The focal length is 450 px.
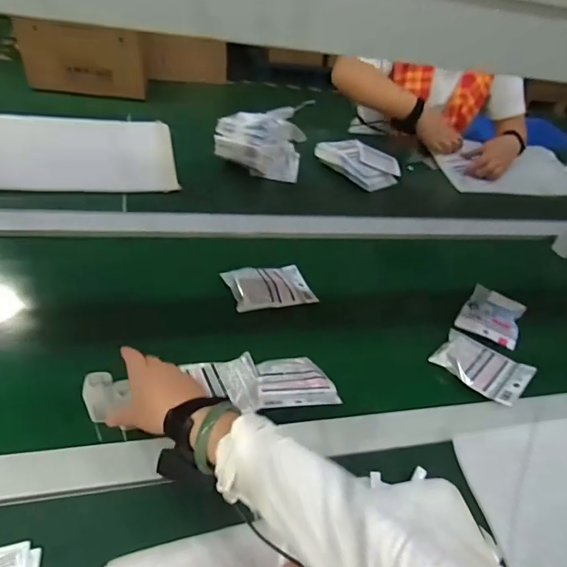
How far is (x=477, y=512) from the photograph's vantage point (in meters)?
0.475

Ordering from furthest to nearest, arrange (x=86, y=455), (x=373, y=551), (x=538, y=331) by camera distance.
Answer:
(x=538, y=331)
(x=86, y=455)
(x=373, y=551)

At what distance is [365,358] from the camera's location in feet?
2.222

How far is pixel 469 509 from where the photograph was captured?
476mm

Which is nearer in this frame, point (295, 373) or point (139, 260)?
point (295, 373)

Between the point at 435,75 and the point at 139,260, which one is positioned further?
the point at 435,75

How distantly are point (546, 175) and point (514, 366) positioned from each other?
0.692m

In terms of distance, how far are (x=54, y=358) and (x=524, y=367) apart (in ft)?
2.474

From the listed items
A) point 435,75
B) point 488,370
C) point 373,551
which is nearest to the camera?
point 373,551

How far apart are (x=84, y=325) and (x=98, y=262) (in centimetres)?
11.3

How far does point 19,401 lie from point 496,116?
1.345m

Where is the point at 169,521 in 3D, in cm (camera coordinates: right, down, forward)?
(-14.6, 30.5, 55.6)

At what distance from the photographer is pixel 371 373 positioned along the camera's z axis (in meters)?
0.670

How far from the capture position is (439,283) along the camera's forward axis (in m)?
0.937

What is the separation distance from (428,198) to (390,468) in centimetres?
93.6

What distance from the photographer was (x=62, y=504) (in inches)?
20.42

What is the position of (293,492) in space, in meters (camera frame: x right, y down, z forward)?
(0.008, 0.161, 0.331)

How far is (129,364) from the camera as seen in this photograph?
50.6cm

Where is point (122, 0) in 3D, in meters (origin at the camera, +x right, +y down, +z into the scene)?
(-0.141, -0.248, 0.454)

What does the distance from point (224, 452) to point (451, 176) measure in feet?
3.174

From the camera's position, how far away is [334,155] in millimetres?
1048

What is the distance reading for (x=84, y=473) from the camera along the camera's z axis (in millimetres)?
540

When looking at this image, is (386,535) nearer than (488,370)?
Yes
